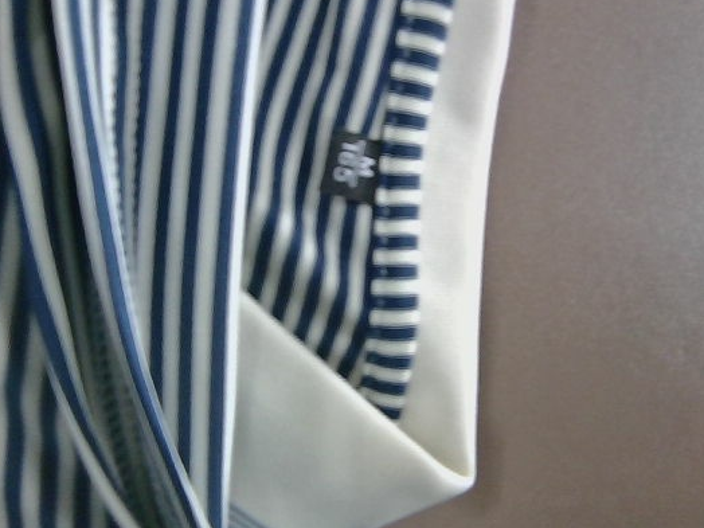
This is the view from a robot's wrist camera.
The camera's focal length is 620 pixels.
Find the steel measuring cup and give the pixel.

Can't see any steel measuring cup.

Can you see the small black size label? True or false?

True.

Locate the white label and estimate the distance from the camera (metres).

White label not found.

